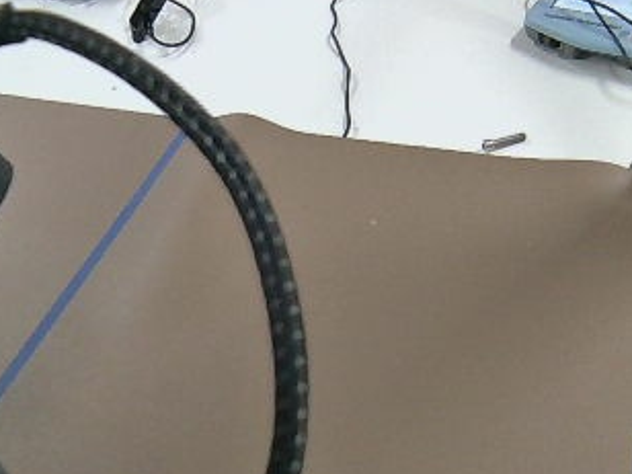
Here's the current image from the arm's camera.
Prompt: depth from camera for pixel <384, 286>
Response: Roughly 65.7 cm

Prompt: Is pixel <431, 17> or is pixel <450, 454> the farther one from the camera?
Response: Pixel <431, 17>

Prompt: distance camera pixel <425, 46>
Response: Roughly 107.2 cm

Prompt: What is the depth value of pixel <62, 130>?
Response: Roughly 83.9 cm

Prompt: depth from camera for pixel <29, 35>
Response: Roughly 16.8 cm

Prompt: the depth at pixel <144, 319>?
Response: Roughly 65.5 cm

